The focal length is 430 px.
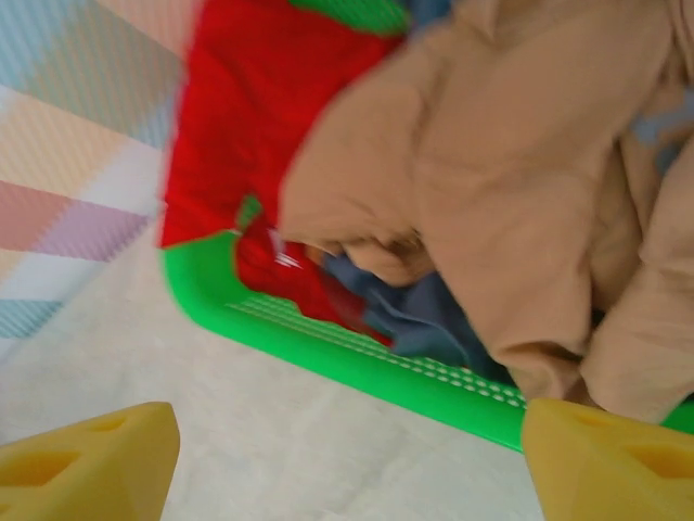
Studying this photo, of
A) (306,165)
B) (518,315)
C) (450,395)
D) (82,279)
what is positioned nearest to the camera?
(518,315)

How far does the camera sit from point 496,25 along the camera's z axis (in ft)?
0.66

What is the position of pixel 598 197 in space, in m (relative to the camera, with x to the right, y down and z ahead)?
(0.103, -0.026, 0.169)

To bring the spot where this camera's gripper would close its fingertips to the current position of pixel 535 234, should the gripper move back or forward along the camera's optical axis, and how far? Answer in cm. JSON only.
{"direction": "forward", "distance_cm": 8.1}

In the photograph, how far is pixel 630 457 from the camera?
6.5 cm

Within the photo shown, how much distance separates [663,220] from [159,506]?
0.17m

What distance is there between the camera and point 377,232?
0.855 feet

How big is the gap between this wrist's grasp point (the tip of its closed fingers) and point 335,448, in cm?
27.2

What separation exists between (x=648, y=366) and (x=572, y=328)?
0.093 feet

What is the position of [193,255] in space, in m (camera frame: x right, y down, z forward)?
(-0.107, -0.005, 0.308)

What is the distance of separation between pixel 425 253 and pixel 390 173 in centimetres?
5.2

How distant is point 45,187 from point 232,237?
19.4 cm

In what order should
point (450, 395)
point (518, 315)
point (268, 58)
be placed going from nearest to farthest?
point (518, 315) → point (450, 395) → point (268, 58)

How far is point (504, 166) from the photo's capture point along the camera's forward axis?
18.7cm

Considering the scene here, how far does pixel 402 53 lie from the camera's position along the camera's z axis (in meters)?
0.24

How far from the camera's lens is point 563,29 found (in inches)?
7.34

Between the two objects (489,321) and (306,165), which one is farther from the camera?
(306,165)

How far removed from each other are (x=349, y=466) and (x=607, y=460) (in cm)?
30.0

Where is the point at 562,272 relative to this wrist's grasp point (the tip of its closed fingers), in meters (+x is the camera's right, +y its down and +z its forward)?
(0.086, -0.031, 0.076)

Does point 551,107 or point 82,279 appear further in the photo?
point 82,279

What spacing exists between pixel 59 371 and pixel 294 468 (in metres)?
0.34

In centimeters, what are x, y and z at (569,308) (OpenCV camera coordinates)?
(9.2, 1.9, 17.1)

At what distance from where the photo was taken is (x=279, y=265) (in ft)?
1.01

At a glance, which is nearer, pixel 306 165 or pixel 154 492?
pixel 154 492

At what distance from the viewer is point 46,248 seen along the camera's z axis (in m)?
0.44

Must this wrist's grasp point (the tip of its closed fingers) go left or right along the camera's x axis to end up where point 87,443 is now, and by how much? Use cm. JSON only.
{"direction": "left", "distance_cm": 4.5}

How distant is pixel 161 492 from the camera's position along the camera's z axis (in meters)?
0.09
